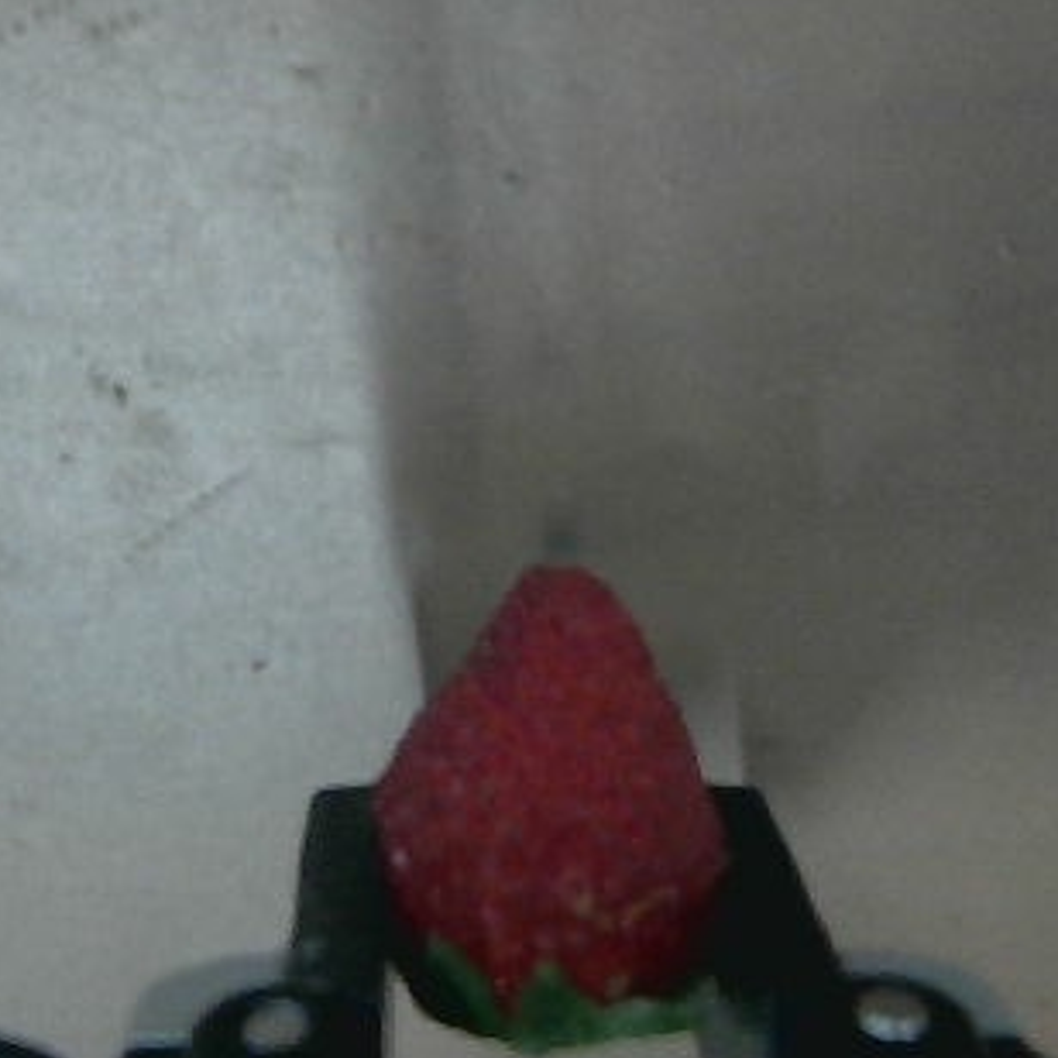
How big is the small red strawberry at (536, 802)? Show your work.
True size ≈ 3.5 cm
Opposite edges: (477, 644), (622, 1030)
Apparent size = sqrt((622 - 477)^2 + (1030 - 644)^2) = 412 px
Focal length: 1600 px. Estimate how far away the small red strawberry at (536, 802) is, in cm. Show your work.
Depth = focal length * true size / apparent size = 1600 * 3.5 / 412 = 13.6 cm
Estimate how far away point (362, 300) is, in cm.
15.3
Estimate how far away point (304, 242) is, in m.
0.152
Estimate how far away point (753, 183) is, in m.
0.148
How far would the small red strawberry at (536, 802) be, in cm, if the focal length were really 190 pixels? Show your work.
Depth = focal length * true size / apparent size = 190 * 3.5 / 412 = 1.6 cm
